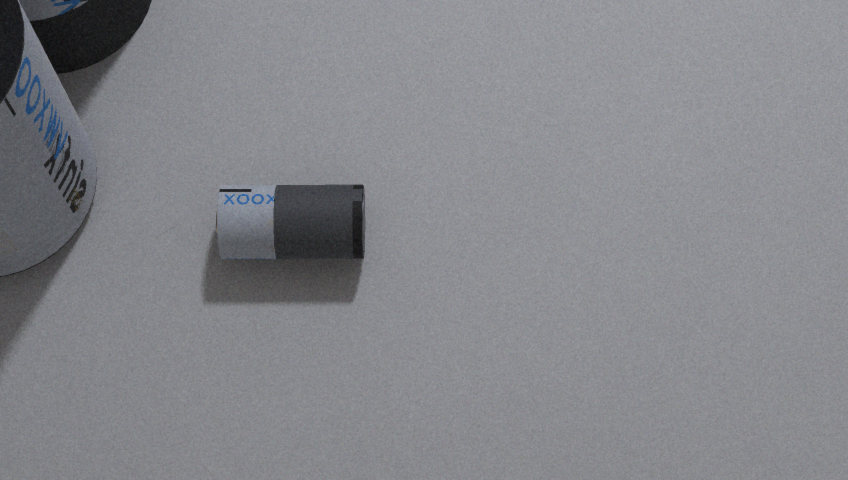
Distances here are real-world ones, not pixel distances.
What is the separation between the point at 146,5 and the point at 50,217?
101 mm

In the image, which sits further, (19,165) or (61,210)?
(61,210)

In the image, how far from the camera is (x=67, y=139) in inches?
18.02

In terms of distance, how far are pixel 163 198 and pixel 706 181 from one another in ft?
0.648

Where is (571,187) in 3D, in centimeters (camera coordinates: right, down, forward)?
(5.4, -1.9, 50.6)

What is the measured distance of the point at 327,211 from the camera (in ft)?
1.554

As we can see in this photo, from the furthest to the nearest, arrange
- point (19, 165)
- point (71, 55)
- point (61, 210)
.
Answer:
point (71, 55) → point (61, 210) → point (19, 165)

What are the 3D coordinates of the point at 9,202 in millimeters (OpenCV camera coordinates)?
(-132, -12, 441)

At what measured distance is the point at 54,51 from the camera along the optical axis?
504mm

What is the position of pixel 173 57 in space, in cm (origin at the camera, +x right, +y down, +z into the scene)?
(-9.4, -6.9, 52.3)

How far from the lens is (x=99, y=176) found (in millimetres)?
505

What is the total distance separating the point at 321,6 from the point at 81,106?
9.8 cm

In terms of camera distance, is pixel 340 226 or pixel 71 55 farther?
pixel 71 55

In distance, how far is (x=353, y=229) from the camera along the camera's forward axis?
47.3 cm

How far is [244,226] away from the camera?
18.62 inches

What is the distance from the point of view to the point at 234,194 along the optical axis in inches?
18.77

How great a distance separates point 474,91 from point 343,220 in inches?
3.21

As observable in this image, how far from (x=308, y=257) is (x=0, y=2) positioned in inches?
5.37

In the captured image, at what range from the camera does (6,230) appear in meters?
0.455

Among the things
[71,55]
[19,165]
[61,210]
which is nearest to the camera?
[19,165]

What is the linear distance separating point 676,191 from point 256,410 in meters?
0.170

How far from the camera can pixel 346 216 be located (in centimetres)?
47.3
